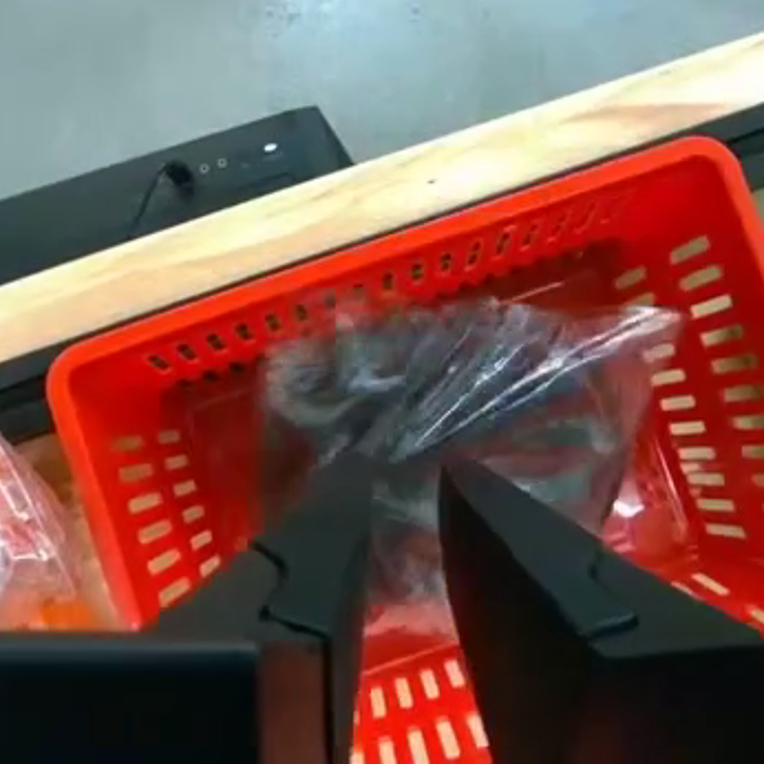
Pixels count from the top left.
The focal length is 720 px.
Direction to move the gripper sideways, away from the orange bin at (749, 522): left.
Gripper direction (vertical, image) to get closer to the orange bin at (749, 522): down.
